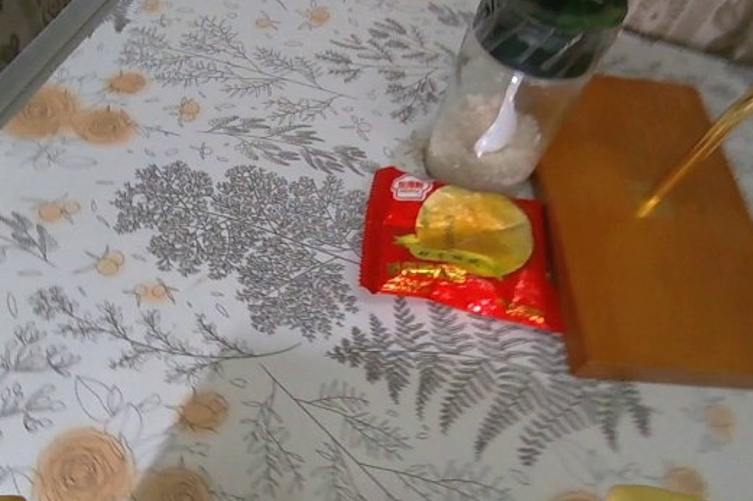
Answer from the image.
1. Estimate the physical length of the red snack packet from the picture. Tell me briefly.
It measures roughly 0.096 metres.
